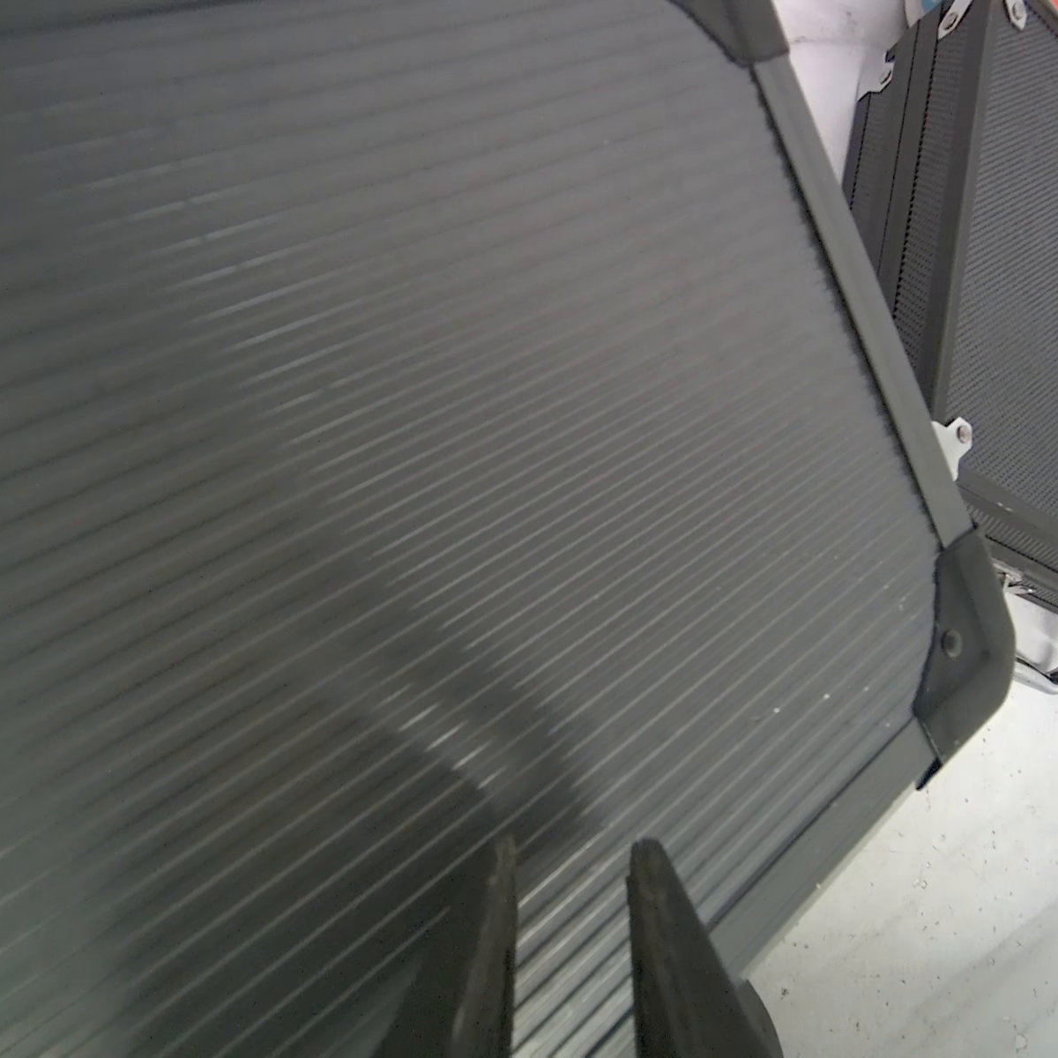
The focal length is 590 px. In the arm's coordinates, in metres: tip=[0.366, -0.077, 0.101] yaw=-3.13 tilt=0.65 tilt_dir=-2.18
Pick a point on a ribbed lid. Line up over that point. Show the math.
Ribbed lid: pixel (318, 366)
Going straight down, the gripper lands at: (526, 851)
Offset right in the picture ≈ -0.033 m
Offset up in the picture ≈ 0.075 m
Picture right, in the arm's axes = (cos(yaw), sin(yaw)) = (cos(-3.13), sin(-3.13)) = (-1.000, -0.012)
Picture up, in the arm's axes = (-sin(yaw), cos(yaw)) = (0.012, -1.000)
Move = offset right × picture right + offset up × picture up = -0.033 × (-1.000, -0.012) + 0.075 × (0.012, -1.000) = (0.034, -0.075) m
Goal = tip + move = (0.366, -0.077) + (0.034, -0.075) = (0.400, -0.152) m
Length of the move = √(0.034² + (-0.075)²) = 0.082 m
Lined up already (within 0.02 m)? 0.082 ≥ 0.02, so no
